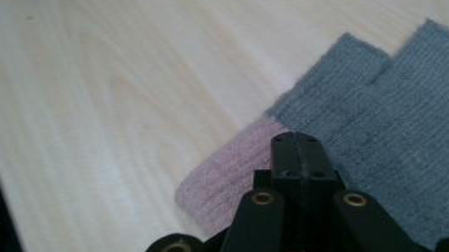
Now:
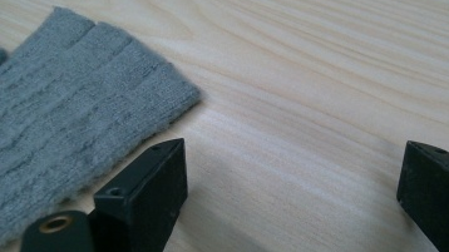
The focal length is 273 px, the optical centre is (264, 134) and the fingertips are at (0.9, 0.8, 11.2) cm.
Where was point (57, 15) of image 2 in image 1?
[432, 29]
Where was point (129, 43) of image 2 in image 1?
out of view
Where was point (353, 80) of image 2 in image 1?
out of view
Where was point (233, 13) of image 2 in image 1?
out of view
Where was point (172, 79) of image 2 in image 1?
out of view
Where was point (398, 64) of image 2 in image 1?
out of view
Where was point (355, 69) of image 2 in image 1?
out of view
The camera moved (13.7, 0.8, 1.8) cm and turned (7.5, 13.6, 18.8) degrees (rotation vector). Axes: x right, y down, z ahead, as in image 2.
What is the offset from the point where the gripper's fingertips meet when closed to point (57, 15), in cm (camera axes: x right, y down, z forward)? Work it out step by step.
Match in image 1: (432, 29)
Lens distortion: small
Without the rotation = (432, 29) rotated by (-7.5, -13.6, -18.8) degrees = (318, 43)
Shift in x = 318 - 57 = 261 px
Pixels from centre = 318 - 264 = 54 px
Depth = (focal length * move right - pixels from centre * move ahead) / shift = (273 * 13.7 - 54 * 1.8) / 261 = (3740.1 - 97.2) / 261 = 3642.9 / 261 = 14.0 cm
Right of the camera: about -10.8 cm
Down from the camera: about -6.1 cm
From the fingertips = (right, down, depth) - fingertips = (-10.8, -6.1, 14.0) - (0.9, 0.8, 11.2) = (-11.7, -6.9, 2.8) cm
If I closed now, would that point be between the fingertips? no
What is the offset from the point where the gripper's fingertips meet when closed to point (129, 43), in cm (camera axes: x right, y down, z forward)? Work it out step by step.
Match in image 1: out of view, so can't triangulate
Depth: about 13.1 cm
Right of the camera = (x - centre x) * depth / focal length = (129 - 264) * 13.1 / 273 = -6.5 cm
Down from the camera = (y - centre y) * depth / focal length = (43 - 134) * 13.1 / 273 = -4.4 cm
From the fingertips = (right, down, depth) - fingertips = (-6.5, -4.4, 13.1) - (0.9, 0.8, 11.2) = (-7.4, -5.2, 1.9) cm
If I closed now, would that point be between the fingertips? no
